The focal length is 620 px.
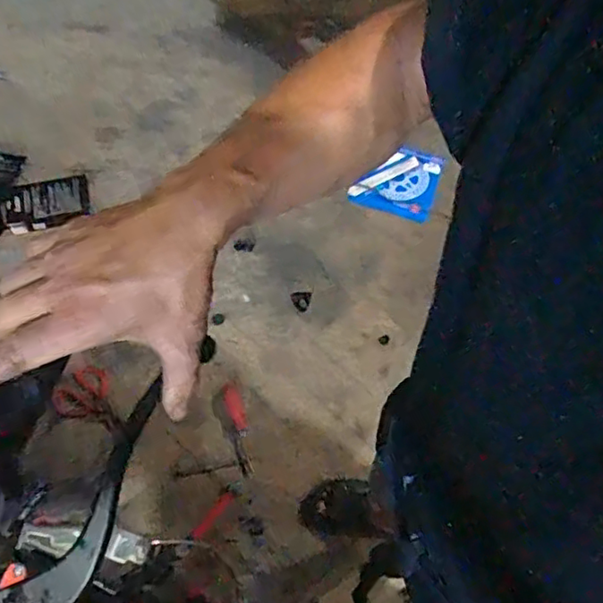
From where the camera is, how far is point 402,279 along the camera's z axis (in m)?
1.563

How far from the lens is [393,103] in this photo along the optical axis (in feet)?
1.262

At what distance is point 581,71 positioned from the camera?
35.6 centimetres

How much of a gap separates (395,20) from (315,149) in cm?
9.7

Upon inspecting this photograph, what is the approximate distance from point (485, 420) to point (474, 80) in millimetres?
225

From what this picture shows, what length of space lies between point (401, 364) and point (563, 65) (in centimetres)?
104.7

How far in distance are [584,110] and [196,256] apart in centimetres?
24.5

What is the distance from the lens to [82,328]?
317mm

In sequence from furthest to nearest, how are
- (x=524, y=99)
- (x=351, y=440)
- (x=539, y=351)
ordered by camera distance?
(x=351, y=440)
(x=539, y=351)
(x=524, y=99)

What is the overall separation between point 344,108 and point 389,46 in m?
0.048

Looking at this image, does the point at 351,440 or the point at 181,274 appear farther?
the point at 351,440

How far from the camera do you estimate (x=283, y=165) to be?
0.360 meters

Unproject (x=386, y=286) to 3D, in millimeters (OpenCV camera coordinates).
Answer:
(213, -37, 1547)

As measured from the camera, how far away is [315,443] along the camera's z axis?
51.31 inches

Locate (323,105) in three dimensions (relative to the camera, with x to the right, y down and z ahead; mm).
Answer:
(13, -119, 373)

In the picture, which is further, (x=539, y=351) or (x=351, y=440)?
(x=351, y=440)

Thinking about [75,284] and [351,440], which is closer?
[75,284]

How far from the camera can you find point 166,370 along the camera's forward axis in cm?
35.2

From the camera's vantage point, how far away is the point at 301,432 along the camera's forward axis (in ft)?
4.299

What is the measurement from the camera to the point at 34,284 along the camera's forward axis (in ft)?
1.106

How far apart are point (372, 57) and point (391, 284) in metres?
1.195

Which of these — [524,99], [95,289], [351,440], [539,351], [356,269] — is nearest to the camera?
[95,289]

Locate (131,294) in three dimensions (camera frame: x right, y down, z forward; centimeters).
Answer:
(-8.9, -0.4, 32.1)
